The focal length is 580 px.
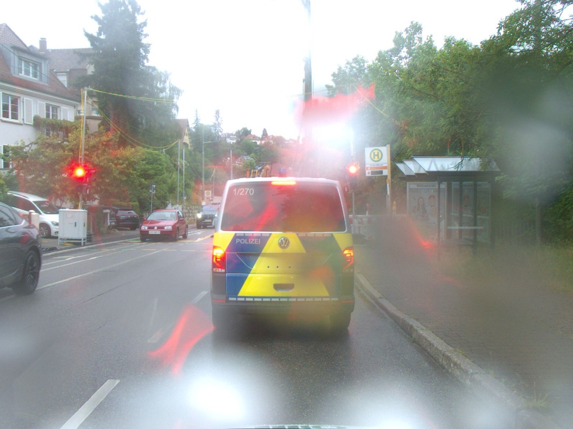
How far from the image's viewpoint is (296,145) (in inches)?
2275

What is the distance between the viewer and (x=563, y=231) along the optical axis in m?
18.8

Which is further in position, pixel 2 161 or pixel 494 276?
pixel 2 161

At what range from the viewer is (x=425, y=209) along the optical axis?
19183 mm

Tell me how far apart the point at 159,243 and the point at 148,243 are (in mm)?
752

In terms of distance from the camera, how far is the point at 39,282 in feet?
34.3

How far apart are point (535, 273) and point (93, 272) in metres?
9.74

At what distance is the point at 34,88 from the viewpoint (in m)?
36.7

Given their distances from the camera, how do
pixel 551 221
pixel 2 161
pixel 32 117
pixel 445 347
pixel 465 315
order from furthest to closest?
1. pixel 32 117
2. pixel 2 161
3. pixel 551 221
4. pixel 465 315
5. pixel 445 347

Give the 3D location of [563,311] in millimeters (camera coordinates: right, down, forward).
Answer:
(3980, 1338, 8436)

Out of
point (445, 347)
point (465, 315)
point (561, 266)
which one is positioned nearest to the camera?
point (445, 347)

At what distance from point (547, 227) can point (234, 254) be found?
54.8ft

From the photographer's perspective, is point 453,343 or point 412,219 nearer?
point 453,343

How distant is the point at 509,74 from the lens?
15407 millimetres

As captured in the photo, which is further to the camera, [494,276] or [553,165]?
[553,165]

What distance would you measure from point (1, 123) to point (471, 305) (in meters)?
33.0

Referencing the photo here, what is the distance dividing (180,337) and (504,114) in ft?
33.7

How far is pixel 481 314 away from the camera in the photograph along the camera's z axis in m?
8.17

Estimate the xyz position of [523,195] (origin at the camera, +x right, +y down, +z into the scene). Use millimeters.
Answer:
(7631, -603, 18819)

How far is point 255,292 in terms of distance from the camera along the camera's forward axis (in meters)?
6.95

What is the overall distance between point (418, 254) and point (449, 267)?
183 inches

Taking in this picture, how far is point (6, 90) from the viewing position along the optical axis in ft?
114

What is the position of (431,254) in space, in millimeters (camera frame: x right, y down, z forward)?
(4368, 1153, 17652)
